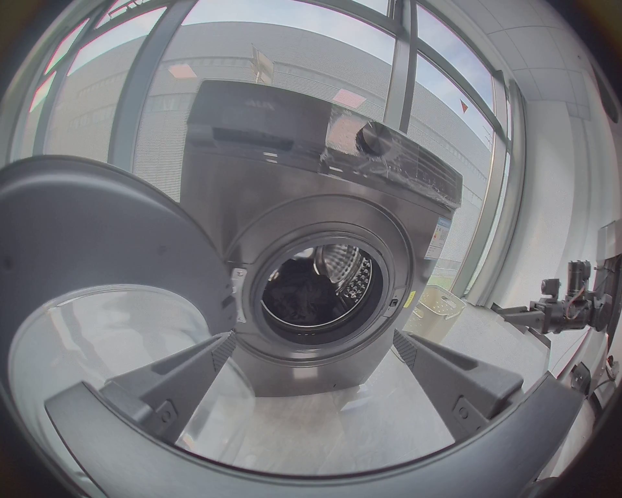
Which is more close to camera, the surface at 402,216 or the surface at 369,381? the surface at 402,216
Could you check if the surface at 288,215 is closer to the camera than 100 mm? no
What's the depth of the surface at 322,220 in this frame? 282 mm
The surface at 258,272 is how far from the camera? 292 mm
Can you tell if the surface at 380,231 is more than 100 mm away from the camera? yes
